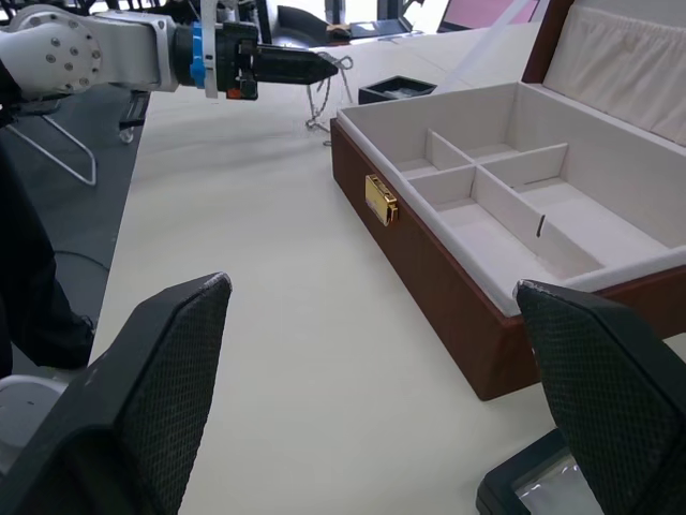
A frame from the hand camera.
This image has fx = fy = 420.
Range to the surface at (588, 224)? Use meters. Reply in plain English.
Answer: It's 0.272 m away.
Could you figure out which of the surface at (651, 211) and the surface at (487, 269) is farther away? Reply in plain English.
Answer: The surface at (651, 211), it's more distant.
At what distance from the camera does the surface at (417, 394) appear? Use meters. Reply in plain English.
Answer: Around 0.190 m.
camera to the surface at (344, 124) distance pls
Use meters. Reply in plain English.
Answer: 0.296 m, roughly.
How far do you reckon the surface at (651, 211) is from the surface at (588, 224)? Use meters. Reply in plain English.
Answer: Just about 0.034 m.
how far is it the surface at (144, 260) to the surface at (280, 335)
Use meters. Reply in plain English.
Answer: Just about 0.119 m.
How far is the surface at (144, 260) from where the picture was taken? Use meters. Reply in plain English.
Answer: About 0.275 m.
